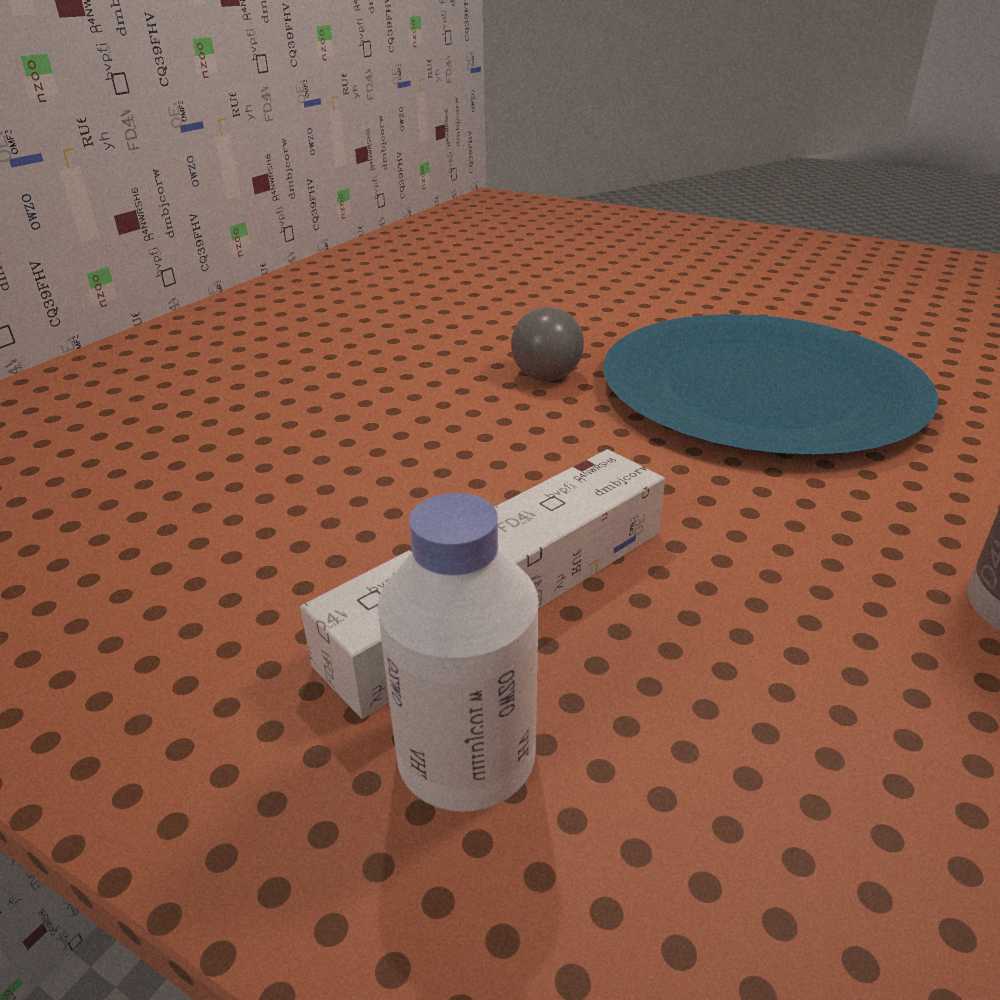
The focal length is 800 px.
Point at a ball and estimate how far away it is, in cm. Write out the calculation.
Position in the image: (547, 343)
Edges: (547, 307), (547, 380)
Span in the image = 380 - 307 = 73 px
Physical span ≈ 5.4 cm
Distance = focal length * physical span / span in the image = 800 * 5.4 / 73 = 59.2 cm
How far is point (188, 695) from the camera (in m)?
0.367
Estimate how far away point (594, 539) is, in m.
0.421
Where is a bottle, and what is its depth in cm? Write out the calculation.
Position in the image: (460, 658)
Edges: (383, 652), (537, 652)
Span in the image = 537 - 383 = 154 px
Physical span ≈ 5.5 cm
Distance = focal length * physical span / span in the image = 800 * 5.5 / 154 = 28.6 cm
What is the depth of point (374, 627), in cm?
34.6
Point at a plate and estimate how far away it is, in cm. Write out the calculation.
Position in the image: (770, 384)
Edges: (603, 363), (937, 404)
Span in the image = sqrt((937 - 603)^2 + (404 - 363)^2) = 337 px
Physical span ≈ 23.9 cm
Distance = focal length * physical span / span in the image = 800 * 23.9 / 337 = 56.7 cm
